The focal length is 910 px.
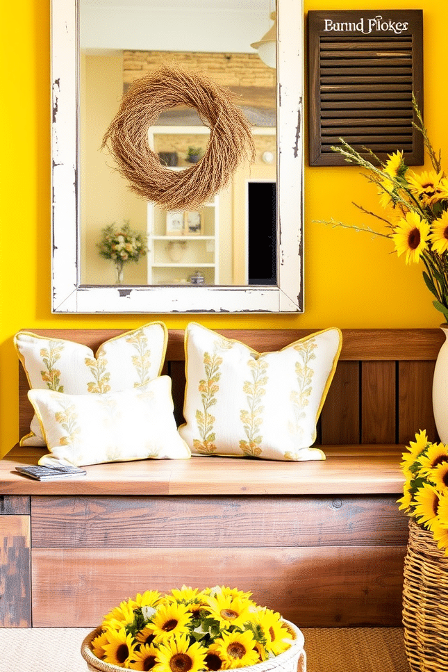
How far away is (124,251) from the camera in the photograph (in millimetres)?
2983

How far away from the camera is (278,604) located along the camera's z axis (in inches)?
102

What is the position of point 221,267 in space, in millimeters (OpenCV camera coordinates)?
(-7, -223, 2968)

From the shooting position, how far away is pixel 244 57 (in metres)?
2.89

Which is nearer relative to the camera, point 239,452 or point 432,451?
point 432,451

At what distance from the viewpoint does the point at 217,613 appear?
2.05m

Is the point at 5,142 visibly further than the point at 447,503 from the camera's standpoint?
Yes

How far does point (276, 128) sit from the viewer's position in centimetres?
292

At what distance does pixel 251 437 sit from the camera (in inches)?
109

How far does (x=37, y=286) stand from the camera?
120 inches

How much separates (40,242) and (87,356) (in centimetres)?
45

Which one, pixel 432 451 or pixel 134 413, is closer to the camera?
pixel 432 451

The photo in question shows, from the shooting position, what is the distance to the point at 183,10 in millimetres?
2868

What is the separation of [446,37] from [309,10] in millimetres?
460

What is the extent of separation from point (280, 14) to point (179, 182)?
0.63 meters

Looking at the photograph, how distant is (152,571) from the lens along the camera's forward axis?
261 centimetres

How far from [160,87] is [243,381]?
38.5 inches

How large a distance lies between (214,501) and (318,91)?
1.34 m

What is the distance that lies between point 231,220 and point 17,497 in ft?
3.54

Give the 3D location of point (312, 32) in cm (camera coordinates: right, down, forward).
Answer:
(29, -99, 289)

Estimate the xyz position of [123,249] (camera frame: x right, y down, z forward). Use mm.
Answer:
(-327, -285, 2983)
